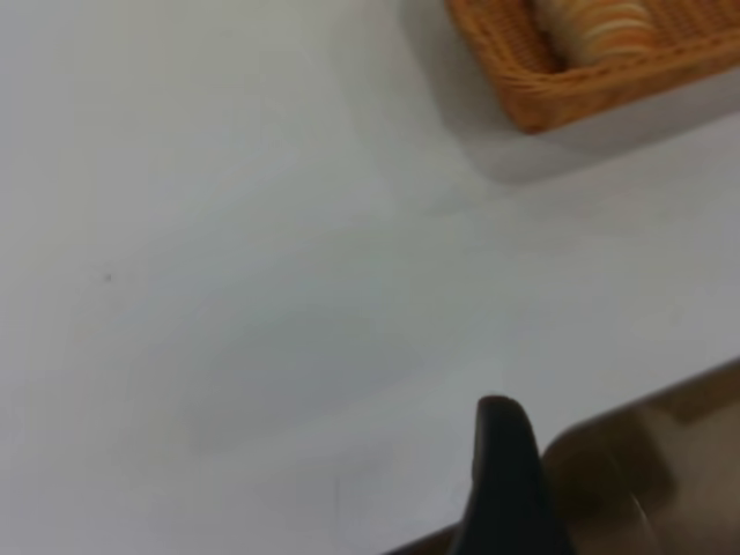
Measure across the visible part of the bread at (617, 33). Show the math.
True span ≈ 7.3 cm
Opposite edges: (548, 33), (656, 33)
Apparent span = 656 - 548 = 108 px
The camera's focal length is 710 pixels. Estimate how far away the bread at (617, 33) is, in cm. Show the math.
Distance from the camera = focal length * true span / apparent span = 710 * 7.3 / 108 = 48.0 cm
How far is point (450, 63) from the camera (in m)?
0.534
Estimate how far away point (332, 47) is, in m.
0.543
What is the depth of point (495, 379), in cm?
42.7
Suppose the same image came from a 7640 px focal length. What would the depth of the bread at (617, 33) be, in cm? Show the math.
Distance from the camera = focal length * true span / apparent span = 7640 * 7.3 / 108 = 516.4 cm
